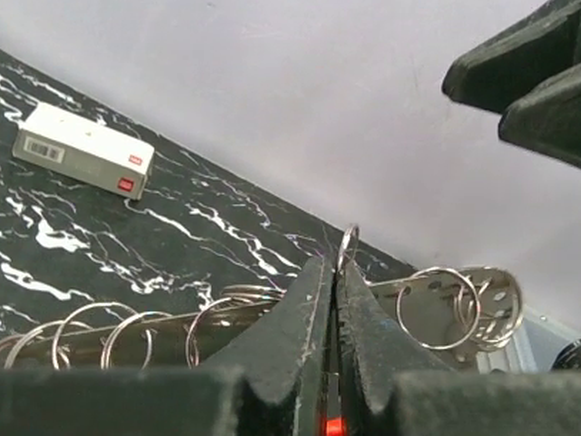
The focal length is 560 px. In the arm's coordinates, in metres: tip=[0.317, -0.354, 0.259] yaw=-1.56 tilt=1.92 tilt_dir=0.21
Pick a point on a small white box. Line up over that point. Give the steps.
Small white box: pixel (74, 146)
Where the gripper would land: below the picture
Gap right in the picture ~ -0.162 m
Gap up in the picture ~ 0.340 m
Picture right, in the arm's axes = (cos(yaw), sin(yaw)) = (cos(-1.56), sin(-1.56)) = (0.011, -1.000)
Picture up, in the arm's axes = (-sin(yaw), cos(yaw)) = (1.000, 0.011)
Move = gap right * picture right + gap up * picture up = -0.162 * (0.011, -1.000) + 0.340 * (1.000, 0.011) = (0.338, 0.166) m
New position = tip + move = (0.317, -0.354) + (0.338, 0.166) = (0.655, -0.188) m
Length of the move = sqrt(0.338**2 + 0.166**2) = 0.377 m
Lined up before moving (within 0.02 m)? 0.377 >= 0.02, so no
